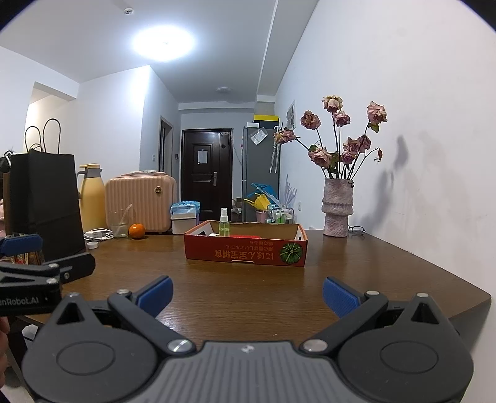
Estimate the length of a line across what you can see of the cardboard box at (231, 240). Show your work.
Actual size ~ 32.1 cm
Edge pixels: (184, 238), (306, 245)
Apparent size = sqrt((306 - 184)**2 + (245 - 238)**2) = 122 px
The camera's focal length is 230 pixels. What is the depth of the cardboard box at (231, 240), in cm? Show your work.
Depth = focal length * actual size / apparent size = 230 * 32.1 / 122 = 60.5 cm
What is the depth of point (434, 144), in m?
0.525
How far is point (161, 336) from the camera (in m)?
0.060
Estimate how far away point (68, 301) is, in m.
0.067
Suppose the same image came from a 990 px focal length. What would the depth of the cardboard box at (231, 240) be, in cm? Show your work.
Depth = focal length * actual size / apparent size = 990 * 32.1 / 122 = 260.5 cm
